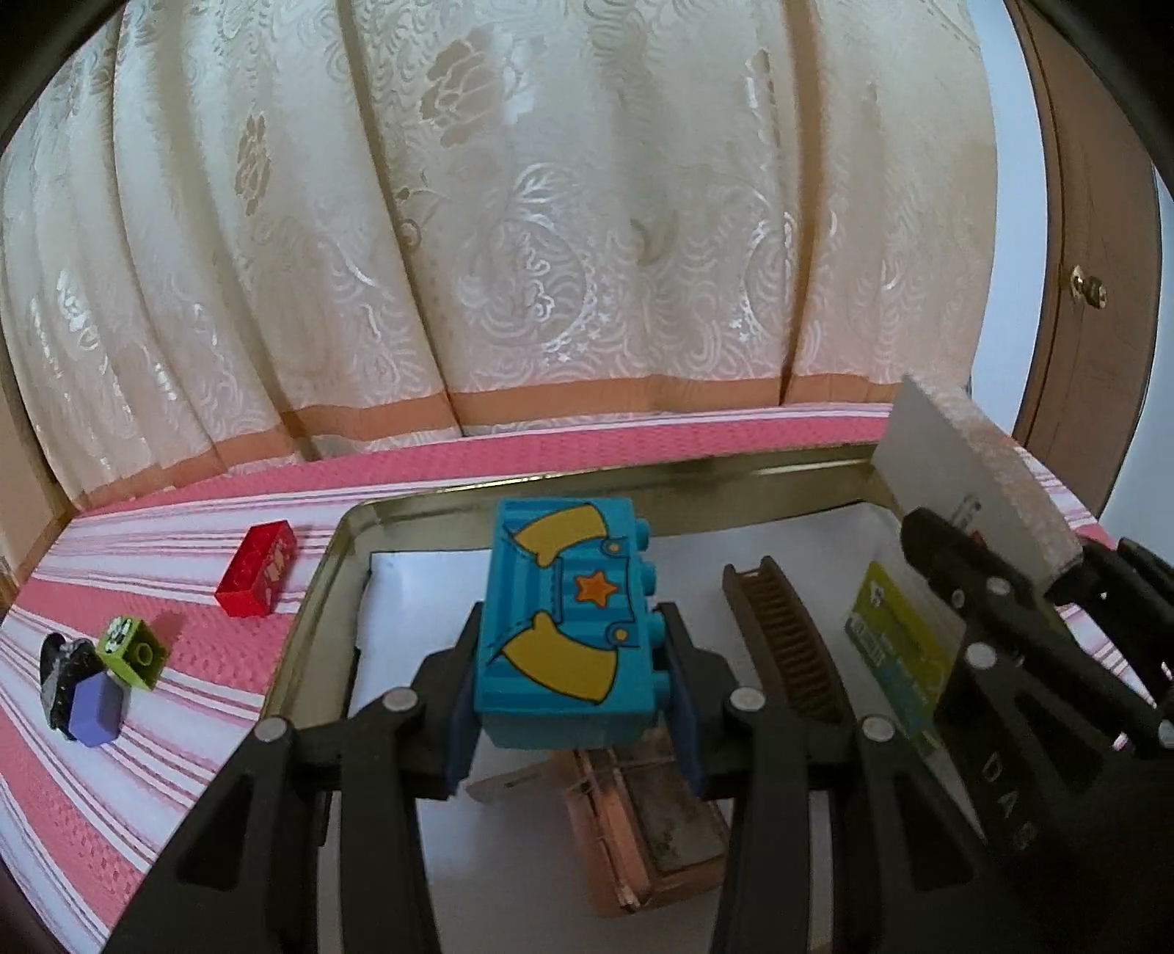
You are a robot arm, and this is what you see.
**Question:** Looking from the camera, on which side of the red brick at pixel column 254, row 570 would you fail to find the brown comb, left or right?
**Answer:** left

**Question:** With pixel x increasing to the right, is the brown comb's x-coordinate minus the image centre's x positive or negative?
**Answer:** positive

